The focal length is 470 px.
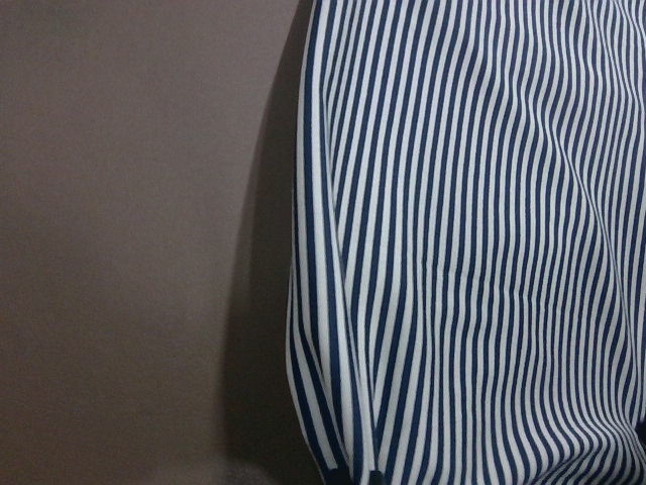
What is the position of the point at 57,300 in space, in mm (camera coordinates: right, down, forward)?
(-86, 18, 152)

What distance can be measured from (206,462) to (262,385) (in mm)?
32

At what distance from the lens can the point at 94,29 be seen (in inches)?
6.63

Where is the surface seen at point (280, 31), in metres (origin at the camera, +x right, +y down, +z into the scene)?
(-0.018, -0.090, 0.197)

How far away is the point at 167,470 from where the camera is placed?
15.7cm

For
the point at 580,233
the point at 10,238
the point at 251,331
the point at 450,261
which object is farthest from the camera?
the point at 580,233

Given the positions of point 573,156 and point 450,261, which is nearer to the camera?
point 450,261

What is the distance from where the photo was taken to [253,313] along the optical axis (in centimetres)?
17.6

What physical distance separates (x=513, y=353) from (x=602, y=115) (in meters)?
0.149

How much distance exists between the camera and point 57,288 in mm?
153

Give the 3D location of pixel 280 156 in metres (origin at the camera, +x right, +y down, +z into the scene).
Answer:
(-0.018, -0.036, 0.189)

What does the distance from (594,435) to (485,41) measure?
0.652 feet

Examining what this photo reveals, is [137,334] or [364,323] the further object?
[364,323]

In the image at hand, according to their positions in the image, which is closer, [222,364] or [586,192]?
[222,364]

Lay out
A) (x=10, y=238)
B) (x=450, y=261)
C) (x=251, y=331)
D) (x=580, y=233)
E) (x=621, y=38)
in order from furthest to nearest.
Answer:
(x=621, y=38) > (x=580, y=233) > (x=450, y=261) > (x=251, y=331) > (x=10, y=238)

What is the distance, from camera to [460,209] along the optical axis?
0.706 ft

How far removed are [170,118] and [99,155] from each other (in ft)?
0.093

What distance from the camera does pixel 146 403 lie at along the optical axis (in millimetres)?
158

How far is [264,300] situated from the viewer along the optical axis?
178 millimetres

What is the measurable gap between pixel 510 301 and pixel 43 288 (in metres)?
0.189

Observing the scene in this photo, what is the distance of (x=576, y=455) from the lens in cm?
21.5

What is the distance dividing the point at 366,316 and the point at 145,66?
127 millimetres

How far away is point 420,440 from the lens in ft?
0.611
